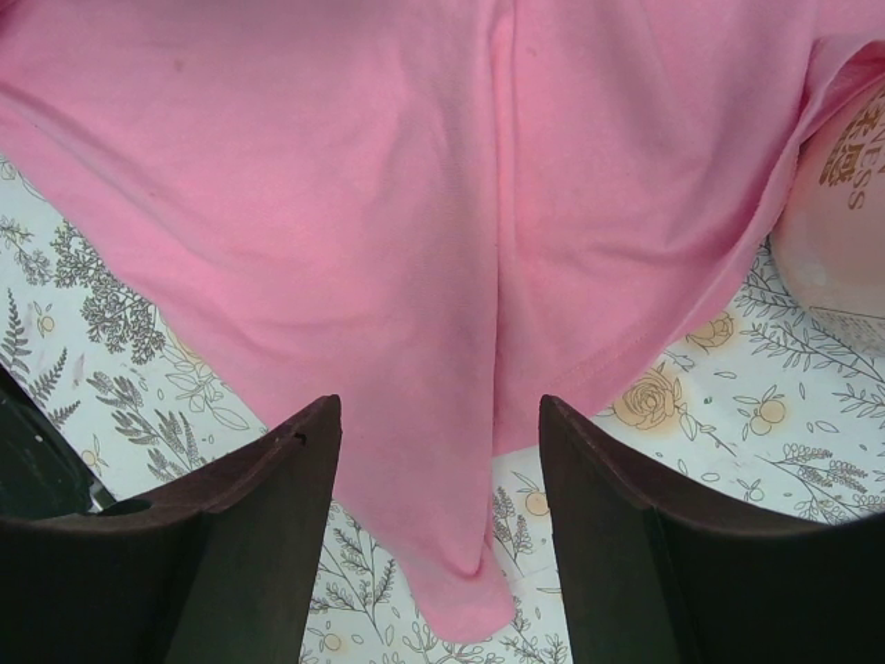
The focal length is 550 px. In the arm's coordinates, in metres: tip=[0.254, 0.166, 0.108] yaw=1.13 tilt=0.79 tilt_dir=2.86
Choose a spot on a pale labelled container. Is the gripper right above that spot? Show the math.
Pale labelled container: pixel (827, 238)
Spot straight below the gripper: (471, 367)
Error right in the picture ≈ 0.118 m
Error up in the picture ≈ 0.049 m
Picture right, in the arm's axes = (cos(yaw), sin(yaw)) = (cos(1.13), sin(1.13)) = (0.427, 0.904)
Picture up, in the arm's axes = (-sin(yaw), cos(yaw)) = (-0.904, 0.427)
Move = error right · picture right + error up · picture up = 0.118 · (0.427, 0.904) + 0.049 · (-0.904, 0.427) = (0.006, 0.128) m
New position = tip + move = (0.254, 0.166) + (0.006, 0.128) = (0.260, 0.294) m
Length of the move = √(0.006² + 0.128²) = 0.128 m
Lined up (within 0.02 m)? 0.128 ≥ 0.02, so no
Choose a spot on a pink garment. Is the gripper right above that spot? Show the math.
Pink garment: pixel (440, 213)
Spot straight below the gripper: (471, 367)
Error right in the picture ≈ -0.014 m
Error up in the picture ≈ 0.064 m
Picture right, in the arm's axes = (cos(yaw), sin(yaw)) = (cos(1.13), sin(1.13)) = (0.427, 0.904)
Picture up, in the arm's axes = (-sin(yaw), cos(yaw)) = (-0.904, 0.427)
Move = error right · picture right + error up · picture up = -0.014 · (0.427, 0.904) + 0.064 · (-0.904, 0.427) = (-0.064, 0.015) m
New position = tip + move = (0.254, 0.166) + (-0.064, 0.015) = (0.190, 0.181) m
Length of the move = √((-0.064)² + 0.015²) = 0.066 m
Lined up (within 0.02 m)? 0.066 ≥ 0.02, so no
